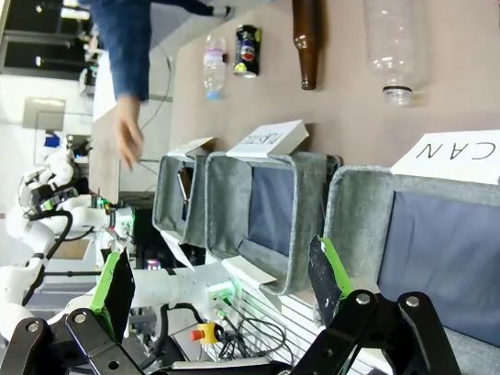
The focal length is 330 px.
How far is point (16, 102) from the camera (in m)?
5.245
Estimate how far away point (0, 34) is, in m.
4.678
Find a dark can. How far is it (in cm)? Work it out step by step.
Position in the image: (248, 33)
Opposite edges: (236, 50), (259, 51)
Apparent size = √((259 - 236)² + (51 - 50)²) = 23 px
True size ≈ 5.1 cm
Depth = focal length × true size / apparent size = 330 × 5.1 / 23 = 73.2 cm
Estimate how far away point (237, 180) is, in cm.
72.4
